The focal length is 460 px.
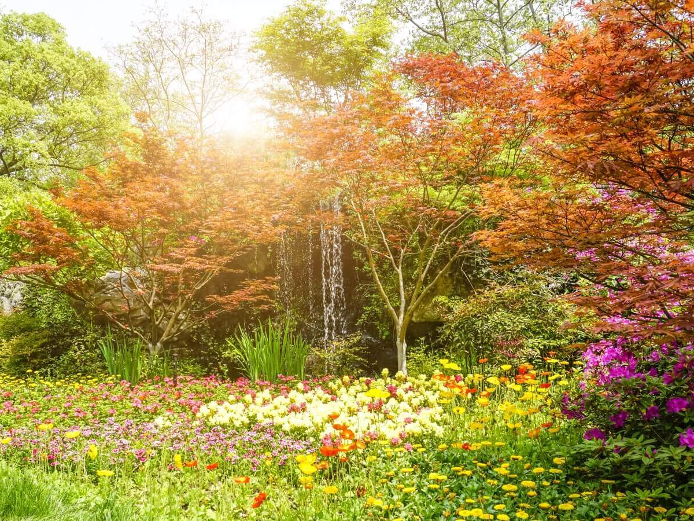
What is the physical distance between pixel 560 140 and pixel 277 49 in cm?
1366

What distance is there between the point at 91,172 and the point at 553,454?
21.5ft

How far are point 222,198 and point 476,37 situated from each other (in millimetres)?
12211

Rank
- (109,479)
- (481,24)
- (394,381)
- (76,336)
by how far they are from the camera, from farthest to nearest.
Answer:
(481,24)
(76,336)
(394,381)
(109,479)

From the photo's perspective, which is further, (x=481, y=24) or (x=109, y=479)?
(x=481, y=24)

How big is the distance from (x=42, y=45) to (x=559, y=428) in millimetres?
17272

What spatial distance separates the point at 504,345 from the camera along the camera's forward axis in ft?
21.0

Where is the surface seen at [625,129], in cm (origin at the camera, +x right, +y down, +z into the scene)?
(153, -73, 272)

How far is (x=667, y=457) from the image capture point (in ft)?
9.05

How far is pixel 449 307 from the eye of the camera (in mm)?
7255

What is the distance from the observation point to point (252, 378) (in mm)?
6485

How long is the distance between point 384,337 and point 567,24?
5371mm

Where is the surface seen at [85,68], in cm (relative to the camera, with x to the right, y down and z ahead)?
(-882, -648, 1480)

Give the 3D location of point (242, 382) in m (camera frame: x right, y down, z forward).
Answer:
(-1.44, 1.66, 6.14)

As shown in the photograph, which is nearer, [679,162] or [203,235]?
[679,162]

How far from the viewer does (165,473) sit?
10.5 feet

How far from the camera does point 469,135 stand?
5728mm

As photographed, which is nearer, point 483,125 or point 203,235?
point 483,125

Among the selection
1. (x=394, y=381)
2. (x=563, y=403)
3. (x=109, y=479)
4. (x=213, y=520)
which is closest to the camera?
(x=213, y=520)

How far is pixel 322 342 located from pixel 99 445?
5.00 m

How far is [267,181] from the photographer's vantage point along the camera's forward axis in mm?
7293

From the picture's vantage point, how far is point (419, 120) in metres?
5.80

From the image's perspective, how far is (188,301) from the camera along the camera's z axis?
7.97m
